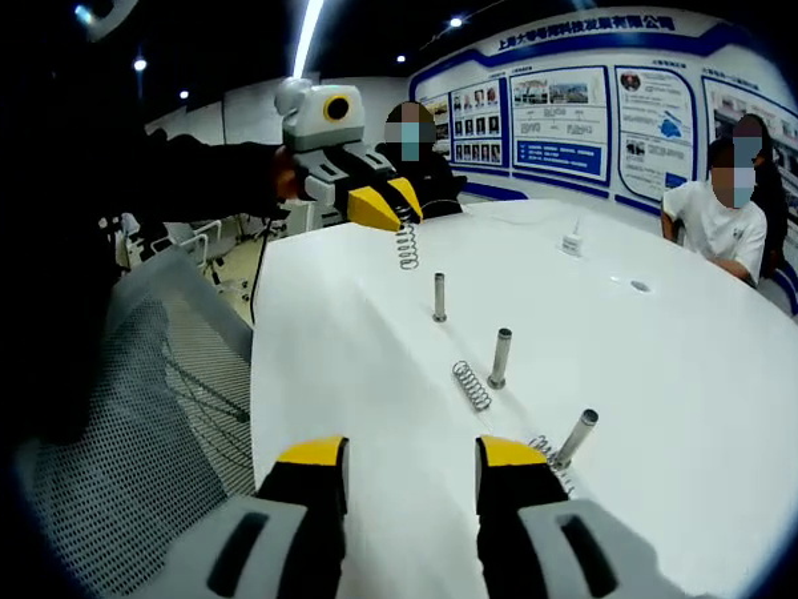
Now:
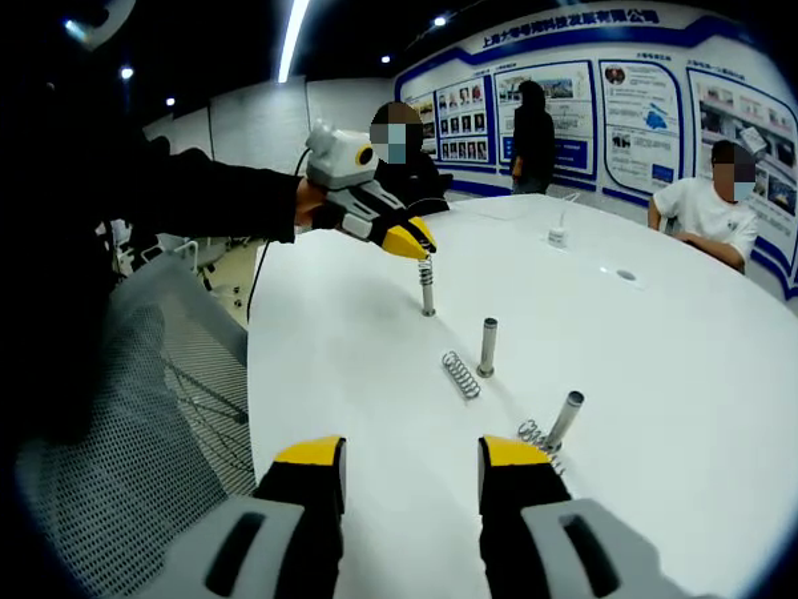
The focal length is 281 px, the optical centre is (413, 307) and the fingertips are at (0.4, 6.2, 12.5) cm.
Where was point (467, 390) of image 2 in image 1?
[477, 401]
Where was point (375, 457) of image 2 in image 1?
[379, 458]
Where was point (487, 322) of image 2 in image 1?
[501, 333]
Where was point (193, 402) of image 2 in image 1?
[195, 398]
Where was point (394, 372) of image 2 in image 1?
[402, 379]
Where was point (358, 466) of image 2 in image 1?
[361, 467]
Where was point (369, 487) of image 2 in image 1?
[371, 488]
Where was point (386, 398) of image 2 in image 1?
[393, 406]
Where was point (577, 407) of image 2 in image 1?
[591, 426]
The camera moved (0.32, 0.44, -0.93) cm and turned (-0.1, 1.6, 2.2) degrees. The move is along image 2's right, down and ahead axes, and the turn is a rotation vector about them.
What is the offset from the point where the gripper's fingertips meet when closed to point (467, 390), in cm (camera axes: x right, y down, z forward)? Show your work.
Match in image 1: (477, 401)
Lens distortion: small
With the camera's turn undone = (477, 401) rotated by (0.1, -1.6, -2.2) degrees = (472, 398)
Disparity in y = 398 - 390 = 8 px, too small to triangulate
Depth ≈ 23.0 cm
Right of the camera ≈ 4.6 cm
Down from the camera ≈ 7.0 cm
Offset = (right, down, depth) - fingertips = (4.6, 7.0, 23.0) - (0.4, 6.2, 12.5) = (4.2, 0.8, 10.5) cm
Between the fingers? no
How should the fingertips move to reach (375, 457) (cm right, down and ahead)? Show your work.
Match in image 1: (379, 458)
Lens distortion: too large to triangulate
Depth ≈ 18.6 cm
Right of the camera ≈ -2.8 cm
Down from the camera ≈ 11.1 cm
Offset = (right, down, depth) - fingertips = (-2.8, 11.1, 18.6) - (0.4, 6.2, 12.5) = (-3.2, 4.9, 6.1) cm
Between the fingers? no
